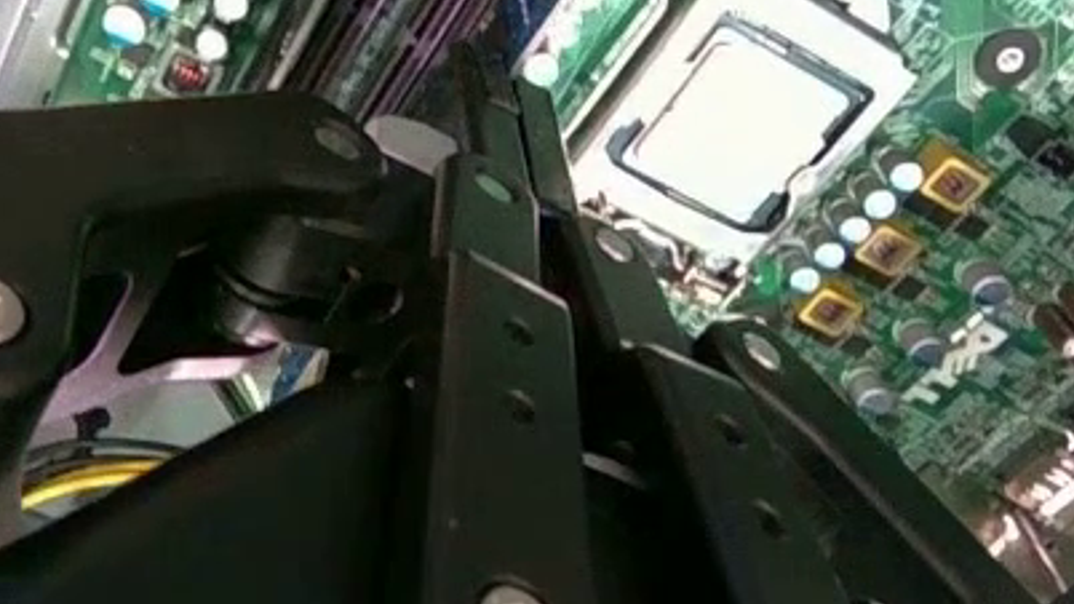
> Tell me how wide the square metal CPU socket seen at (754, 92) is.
54 millimetres
